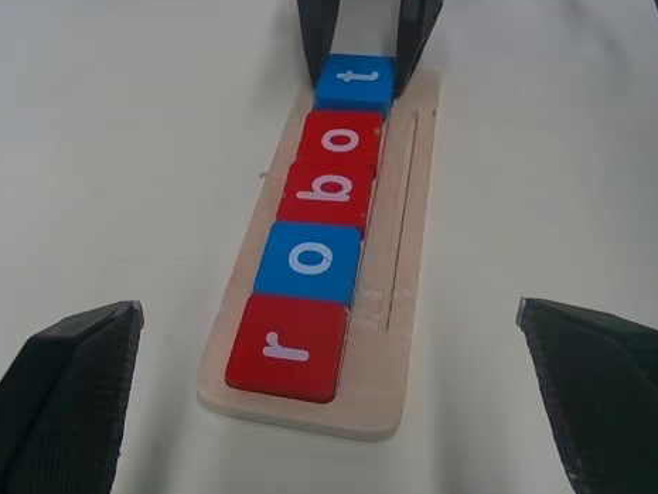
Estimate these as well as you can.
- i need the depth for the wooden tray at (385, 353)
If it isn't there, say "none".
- Close to 15.7 cm.
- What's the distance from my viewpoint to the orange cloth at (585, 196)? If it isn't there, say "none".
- none
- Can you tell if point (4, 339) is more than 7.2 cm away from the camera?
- Yes.
